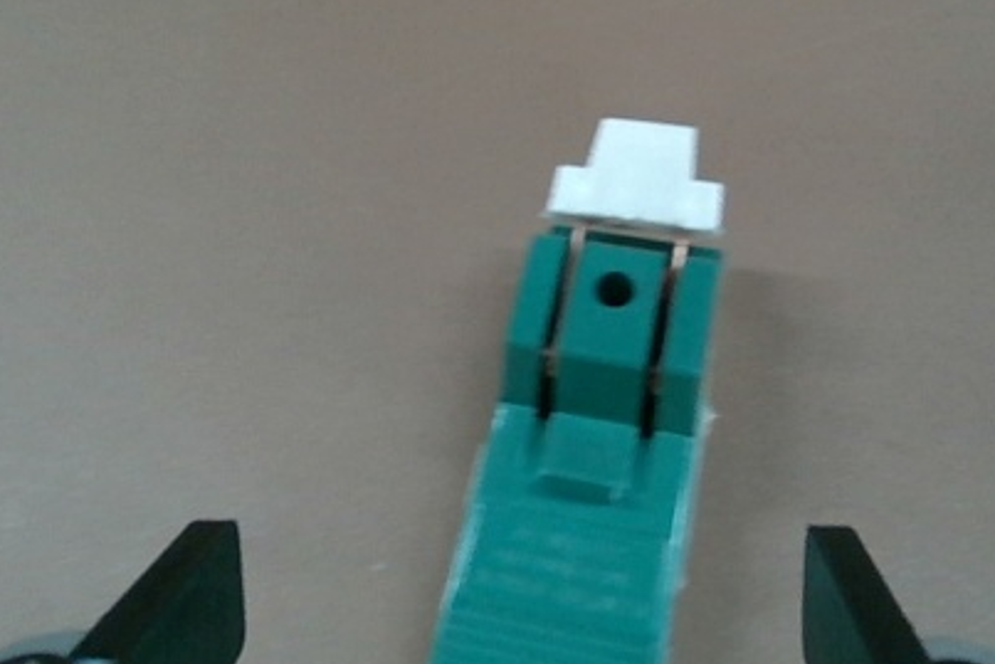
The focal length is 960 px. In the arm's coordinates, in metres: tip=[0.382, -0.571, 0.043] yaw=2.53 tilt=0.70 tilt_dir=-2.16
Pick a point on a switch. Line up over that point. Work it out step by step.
Switch: at (591, 578)
Going straight down, the gripper lands at: (532, 607)
Gap right in the picture ≈ 0.011 m
Gap up in the picture ≈ 0.005 m
Picture right, in the arm's axes = (cos(yaw), sin(yaw)) = (cos(2.53), sin(2.53)) = (-0.819, 0.574)
Picture up, in the arm's axes = (-sin(yaw), cos(yaw)) = (-0.574, -0.819)
Move = gap right · picture right + gap up · picture up = 0.011 · (-0.819, 0.574) + 0.005 · (-0.574, -0.819) = (-0.012, 0.002) m
Goal = tip + move = (0.382, -0.571) + (-0.012, 0.002) = (0.370, -0.569) m
Distance to move = √((-0.012)² + 0.002²) = 0.012 m
Already lined up (within 0.02 m)? 0.012 < 0.02, so yes
